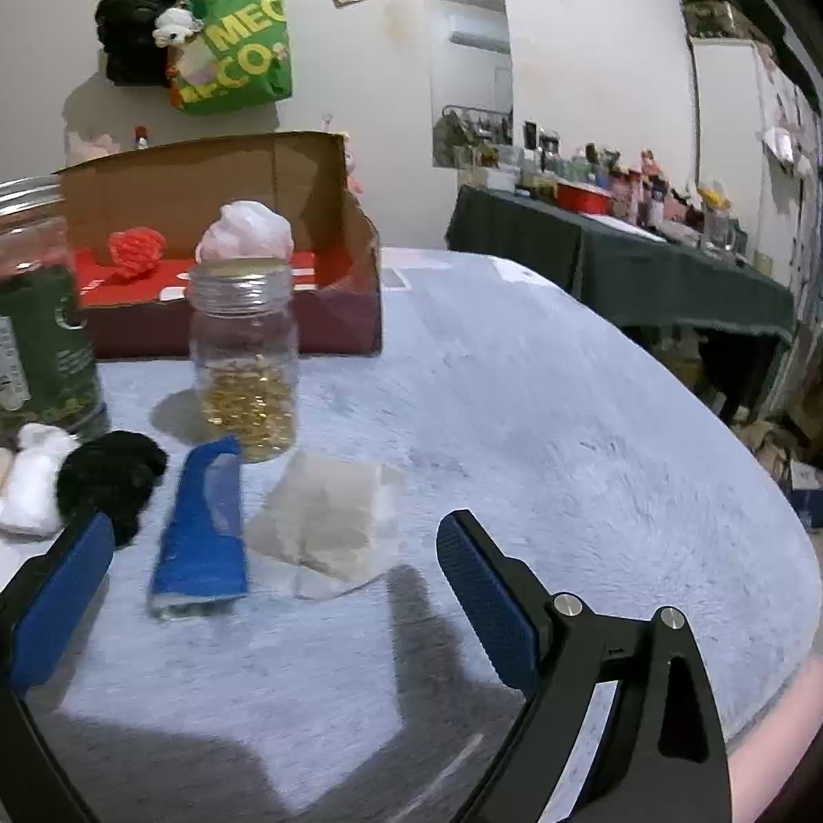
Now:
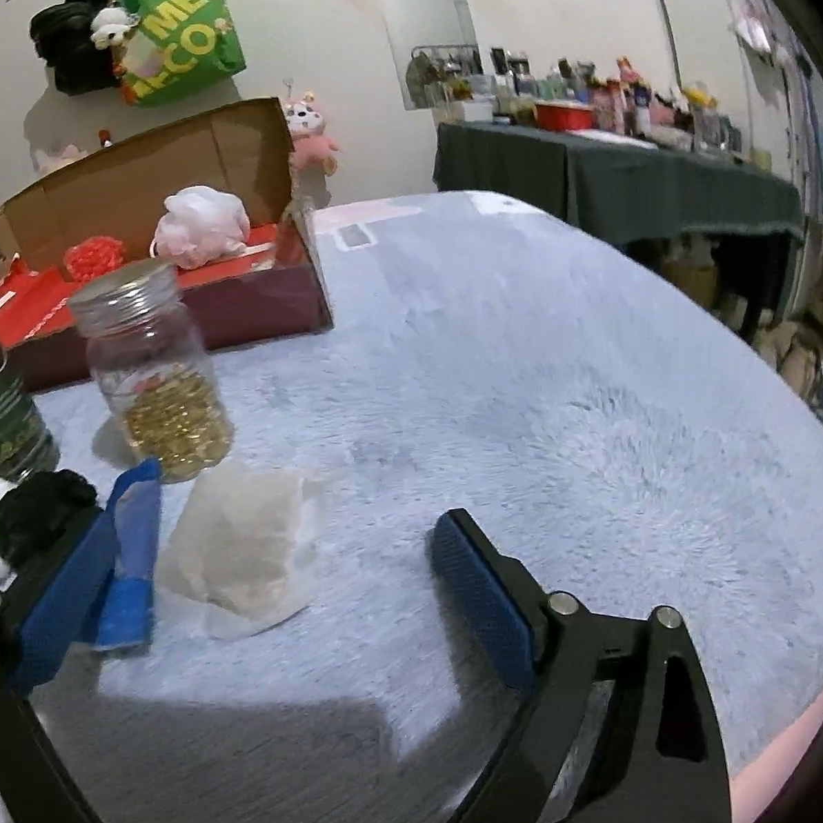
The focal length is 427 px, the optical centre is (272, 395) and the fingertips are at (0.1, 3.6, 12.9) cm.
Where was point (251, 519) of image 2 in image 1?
[344, 494]
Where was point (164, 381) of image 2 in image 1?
[253, 369]
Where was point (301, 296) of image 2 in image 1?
[363, 322]
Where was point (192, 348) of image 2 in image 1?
[287, 345]
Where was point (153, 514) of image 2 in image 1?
[235, 487]
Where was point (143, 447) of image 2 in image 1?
[221, 425]
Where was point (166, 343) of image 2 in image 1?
[268, 336]
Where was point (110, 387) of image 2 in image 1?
[203, 364]
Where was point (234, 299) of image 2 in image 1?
[308, 312]
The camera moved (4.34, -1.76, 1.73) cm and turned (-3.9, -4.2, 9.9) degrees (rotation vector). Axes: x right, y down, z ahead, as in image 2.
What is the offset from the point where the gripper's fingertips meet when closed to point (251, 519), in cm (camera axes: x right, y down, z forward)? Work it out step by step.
Match in image 1: (344, 494)
Lens distortion: small
Without the rotation = (344, 494) rotated by (3.9, 4.2, -9.9) degrees = (389, 449)
Disparity in x = 389 - 251 = 138 px
Pixels from centre = 389 - 272 = 117 px
Depth = (focal length * move right - pixels from centre * move ahead) / disparity = (427 * 4.34 - 117 * 1.73) / 138 = (1853.18 - 202.41) / 138 = 1650.77 / 138 = 12.0 cm
Right of the camera = (x - centre x) * depth / focal length = (251 - 272) * 12.0 / 427 = -0.6 cm
Down from the camera = (y - centre y) * depth / focal length = (519 - 395) * 12.0 / 427 = 3.5 cm
Offset = (right, down, depth) - fingertips = (-0.6, 3.5, 12.0) - (0.1, 3.6, 12.9) = (-0.7, -0.1, -0.9) cm
Is that point where the fingertips would close? yes
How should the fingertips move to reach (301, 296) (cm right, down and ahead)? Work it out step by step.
Match in image 1: (363, 322)
Lens distortion: small
Without the rotation = (363, 322) rotated by (3.9, 4.2, -9.9) degrees = (381, 272)
Disparity in x = 381 - 301 = 80 px
Pixels from centre = 381 - 272 = 109 px
Depth = (focal length * move right - pixels from centre * move ahead) / disparity = (427 * 4.34 - 109 * 1.73) / 80 = (1853.18 - 188.57) / 80 = 1664.61 / 80 = 20.8 cm
Right of the camera = (x - centre x) * depth / focal length = (301 - 272) * 20.8 / 427 = 1.4 cm
Down from the camera = (y - centre y) * depth / focal length = (296 - 395) * 20.8 / 427 = -4.8 cm
Offset = (right, down, depth) - fingertips = (1.4, -4.8, 20.8) - (0.1, 3.6, 12.9) = (1.3, -8.4, 7.9) cm
Is that point where the fingertips would close? no
